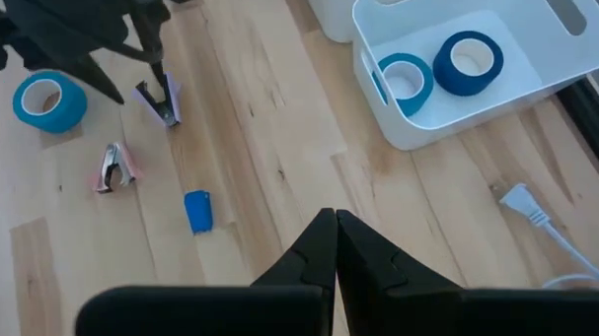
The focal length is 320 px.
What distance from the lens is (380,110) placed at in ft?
1.004

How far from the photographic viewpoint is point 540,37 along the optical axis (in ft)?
1.031

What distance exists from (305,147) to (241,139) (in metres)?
0.068

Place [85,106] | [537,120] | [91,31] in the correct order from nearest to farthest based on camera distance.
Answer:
[91,31]
[537,120]
[85,106]

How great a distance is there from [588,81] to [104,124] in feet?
1.653

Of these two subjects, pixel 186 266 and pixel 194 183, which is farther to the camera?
pixel 194 183

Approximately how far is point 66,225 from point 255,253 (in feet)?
0.642

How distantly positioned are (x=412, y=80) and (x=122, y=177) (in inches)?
12.38

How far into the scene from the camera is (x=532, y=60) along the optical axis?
329 mm

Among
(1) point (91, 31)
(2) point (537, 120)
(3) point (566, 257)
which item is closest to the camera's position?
(1) point (91, 31)

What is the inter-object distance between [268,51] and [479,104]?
0.234 m

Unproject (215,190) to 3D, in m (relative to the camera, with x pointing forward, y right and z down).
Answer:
(0.327, -0.085, 0.023)

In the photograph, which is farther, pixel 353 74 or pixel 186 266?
pixel 353 74

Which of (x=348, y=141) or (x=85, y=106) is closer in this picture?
(x=348, y=141)

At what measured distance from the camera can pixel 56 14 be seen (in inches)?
6.96

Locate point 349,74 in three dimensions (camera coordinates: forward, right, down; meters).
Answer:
(0.351, 0.055, -0.103)

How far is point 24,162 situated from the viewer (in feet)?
1.141

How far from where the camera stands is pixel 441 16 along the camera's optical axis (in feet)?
1.118

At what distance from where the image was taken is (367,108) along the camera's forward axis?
1.112 feet

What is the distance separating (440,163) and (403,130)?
75 millimetres

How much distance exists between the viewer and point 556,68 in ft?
1.004

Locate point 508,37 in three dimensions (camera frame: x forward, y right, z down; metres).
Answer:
(0.342, 0.228, -0.142)

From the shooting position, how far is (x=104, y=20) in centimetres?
18.9
